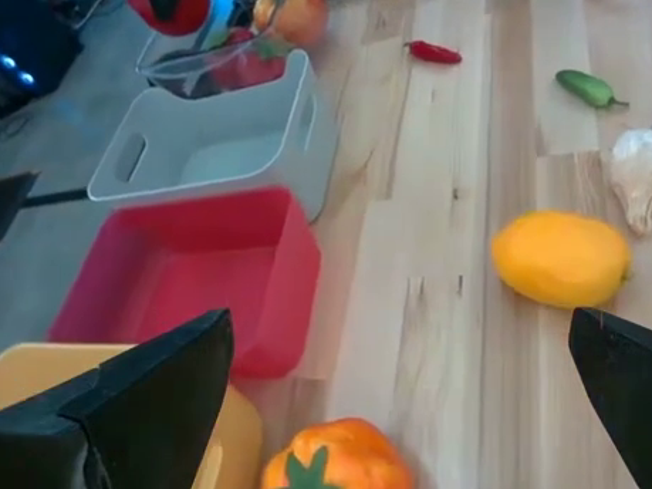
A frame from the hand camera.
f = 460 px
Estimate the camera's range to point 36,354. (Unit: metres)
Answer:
The camera is 0.33 metres from point 36,354.
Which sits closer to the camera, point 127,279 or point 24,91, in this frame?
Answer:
Pretty sure it's point 127,279.
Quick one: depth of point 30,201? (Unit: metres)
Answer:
The camera is 2.50 metres from point 30,201.
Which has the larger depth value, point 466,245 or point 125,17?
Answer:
That would be point 125,17.
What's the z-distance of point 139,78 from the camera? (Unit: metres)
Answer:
2.75 metres or so.
